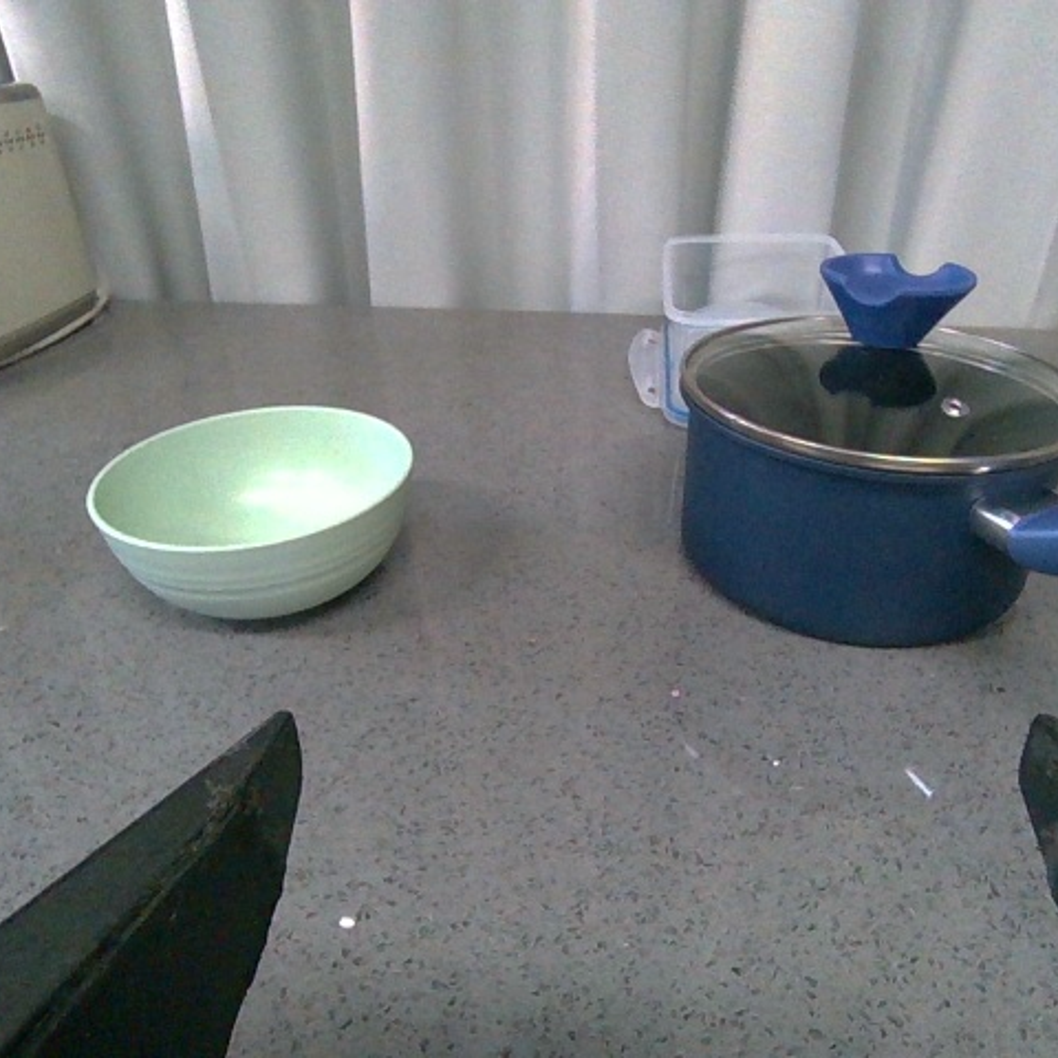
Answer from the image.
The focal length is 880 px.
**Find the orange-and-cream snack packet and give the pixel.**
This image doesn't seem to have an orange-and-cream snack packet in it.

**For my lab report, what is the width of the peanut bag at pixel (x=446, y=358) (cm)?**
The camera can't see the peanut bag from here.

